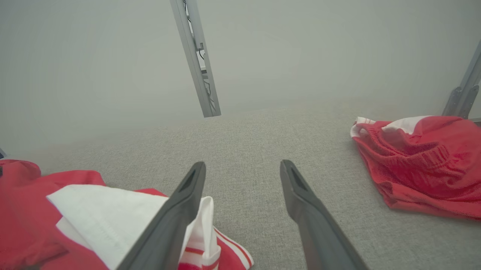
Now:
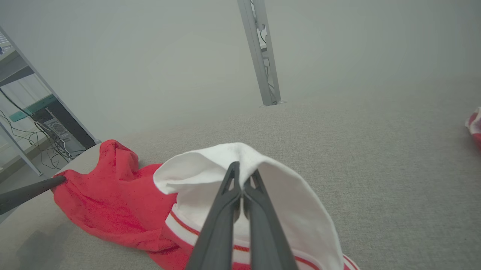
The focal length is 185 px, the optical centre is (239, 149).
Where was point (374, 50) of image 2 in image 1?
[297, 76]
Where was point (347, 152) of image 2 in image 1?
[258, 155]
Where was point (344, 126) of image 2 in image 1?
[260, 134]
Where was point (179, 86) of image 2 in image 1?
[113, 97]
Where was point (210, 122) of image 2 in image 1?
[139, 132]
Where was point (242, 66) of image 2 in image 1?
[182, 81]
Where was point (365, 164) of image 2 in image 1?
[270, 164]
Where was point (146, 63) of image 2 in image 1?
[75, 70]
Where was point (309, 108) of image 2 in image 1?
[236, 120]
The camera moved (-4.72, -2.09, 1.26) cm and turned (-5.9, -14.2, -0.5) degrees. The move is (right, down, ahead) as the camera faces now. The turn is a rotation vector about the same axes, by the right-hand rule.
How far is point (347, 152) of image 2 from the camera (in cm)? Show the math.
Match in image 1: (258, 155)
Lens distortion: small
With the camera's turn undone = (258, 155) rotated by (5.9, 14.2, 0.5) degrees = (307, 136)
Parallax in x = 307 - 347 = -40 px
Pixels from centre = 307 - 239 = 68 px
Depth = (focal length × move right - pixels from centre × move ahead) / parallax = (185 × (-4.72) - 68 × 1.26) / (-40) = (-873.2 - 85.68) / (-40) = -958.88 / (-40) = 24.0 cm
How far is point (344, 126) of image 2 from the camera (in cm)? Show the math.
Match in image 1: (260, 134)
Lens distortion: small
With the camera's turn undone = (260, 134) rotated by (5.9, 14.2, 0.5) degrees = (310, 113)
Parallax in x = 310 - 344 = -34 px
Pixels from centre = 310 - 239 = 71 px
Depth = (focal length × move right - pixels from centre × move ahead) / parallax = (185 × (-4.72) - 71 × 1.26) / (-34) = (-873.2 - 89.46) / (-34) = -962.66 / (-34) = 28.3 cm
